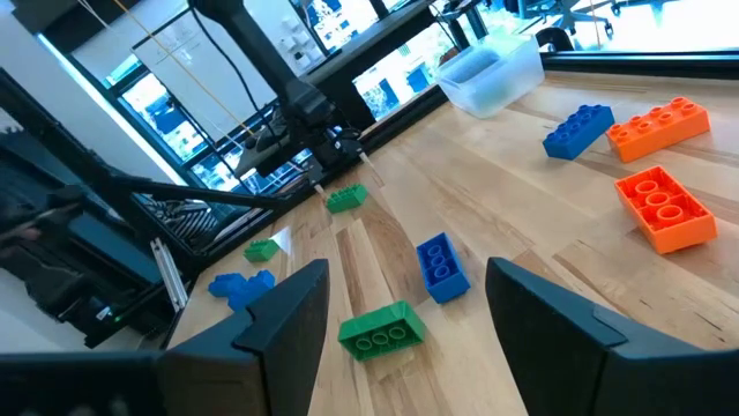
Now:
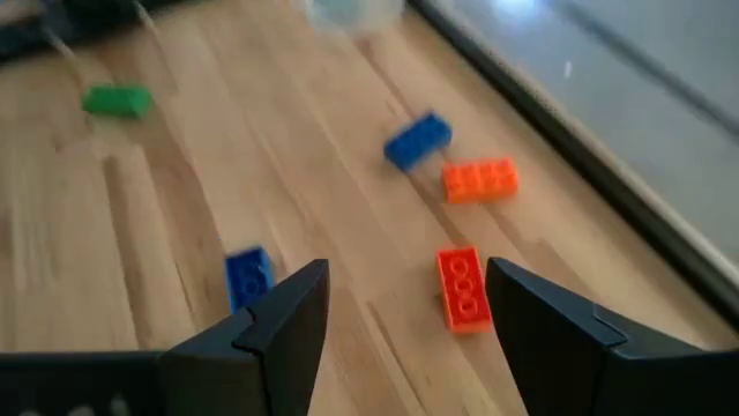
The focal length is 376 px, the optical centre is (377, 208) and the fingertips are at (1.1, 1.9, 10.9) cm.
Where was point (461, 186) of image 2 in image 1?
[630, 133]
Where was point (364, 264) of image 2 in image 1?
[543, 229]
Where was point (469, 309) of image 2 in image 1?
[674, 216]
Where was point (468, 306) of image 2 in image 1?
[671, 214]
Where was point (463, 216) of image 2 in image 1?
[647, 164]
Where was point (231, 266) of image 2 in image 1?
[422, 250]
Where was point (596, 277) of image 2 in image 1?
out of view
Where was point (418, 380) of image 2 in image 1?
[628, 303]
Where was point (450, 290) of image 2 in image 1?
[642, 208]
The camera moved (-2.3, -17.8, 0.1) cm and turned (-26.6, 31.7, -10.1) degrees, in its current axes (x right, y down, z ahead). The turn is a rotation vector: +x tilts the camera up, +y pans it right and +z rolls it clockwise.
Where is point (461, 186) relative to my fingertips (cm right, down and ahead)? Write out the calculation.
Match in image 1: (630, 133)
Lens distortion: small
Corrected for the turn = (630, 133) rotated by (26.6, -31.7, 10.1) degrees = (433, -16)
Parallax in y = -16 - 186 = -202 px
Pixels from centre = -16 - 208 = -224 px
Depth = (focal length × move down - pixels from centre × move ahead) / parallax = (376 × (-17.8) - (-224) × 0.1) / (-202) = (-6692.8 - (-22.4)) / (-202) = -6670.4 / (-202) = 33.0 cm
Right of the camera = (x - centre x) × depth / focal length = (461 - 377) × 33.0 / 376 = 7.4 cm
Down from the camera = (y - centre y) × depth / focal length = (186 - 208) × 33.0 / 376 = -1.9 cm
From the fingertips = (right, down, depth) - fingertips = (7.4, -1.9, 33.0) - (1.1, 1.9, 10.9) = (6.3, -3.8, 22.1) cm
Is that point where the fingertips would close? no
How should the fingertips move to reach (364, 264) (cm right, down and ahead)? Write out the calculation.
Match in image 1: (543, 229)
Lens distortion: small
Corrected for the turn = (543, 229) rotated by (26.6, -31.7, 10.1) degrees = (336, 58)
Parallax in y = 58 - 264 = -206 px
Pixels from centre = 58 - 208 = -150 px
Depth = (focal length × move down - pixels from centre × move ahead) / parallax = (376 × (-17.8) - (-150) × 0.1) / (-206) = (-6692.8 - (-15)) / (-206) = -6677.8 / (-206) = 32.4 cm
Right of the camera = (x - centre x) × depth / focal length = (364 - 377) × 32.4 / 376 = -1.1 cm
Down from the camera = (y - centre y) × depth / focal length = (264 - 208) × 32.4 / 376 = 4.8 cm
From the fingertips = (right, down, depth) - fingertips = (-1.1, 4.8, 32.4) - (1.1, 1.9, 10.9) = (-2.2, 2.9, 21.5) cm
Is that point where the fingertips would close? no
